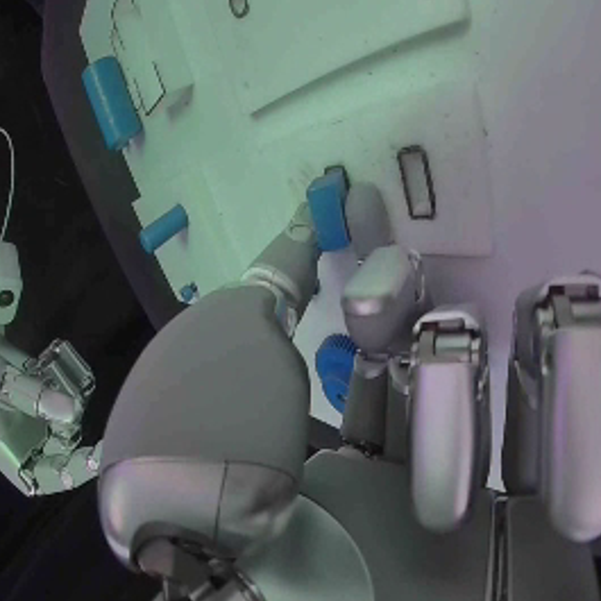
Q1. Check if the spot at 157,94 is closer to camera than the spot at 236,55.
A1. No.

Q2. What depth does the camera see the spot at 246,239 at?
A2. 0.209 m.

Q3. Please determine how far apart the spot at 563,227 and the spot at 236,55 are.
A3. 0.152 m.

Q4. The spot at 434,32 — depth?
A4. 0.080 m.

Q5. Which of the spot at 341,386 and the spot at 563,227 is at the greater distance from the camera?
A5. The spot at 341,386.

